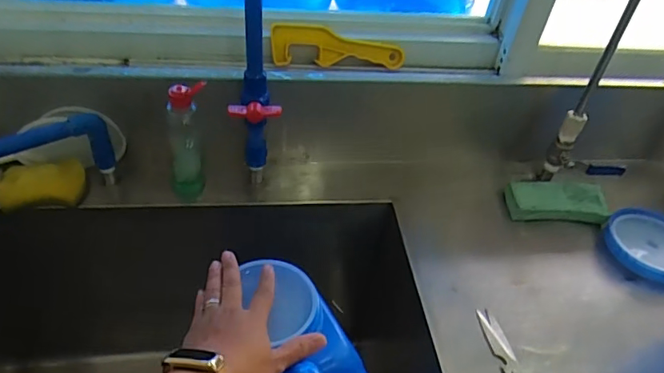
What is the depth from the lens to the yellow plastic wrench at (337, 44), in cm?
74.0
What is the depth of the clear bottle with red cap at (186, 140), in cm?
67.8
